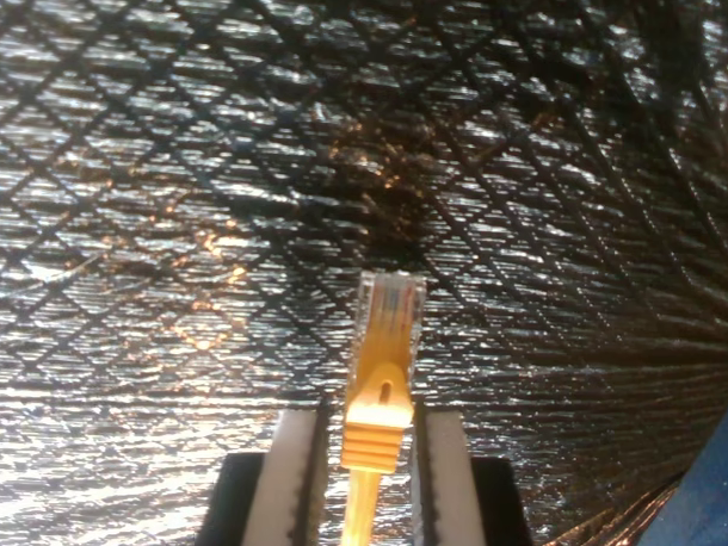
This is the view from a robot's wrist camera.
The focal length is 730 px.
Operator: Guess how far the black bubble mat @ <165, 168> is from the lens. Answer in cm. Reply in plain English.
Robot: The z-distance from the camera to the black bubble mat @ <165, 168> is 11.8 cm.
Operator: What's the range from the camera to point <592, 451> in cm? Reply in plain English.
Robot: Point <592, 451> sits 17.3 cm from the camera.
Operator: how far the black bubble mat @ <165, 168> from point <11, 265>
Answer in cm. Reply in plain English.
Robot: The segment joining the black bubble mat @ <165, 168> and point <11, 265> has a length of 3.4 cm.
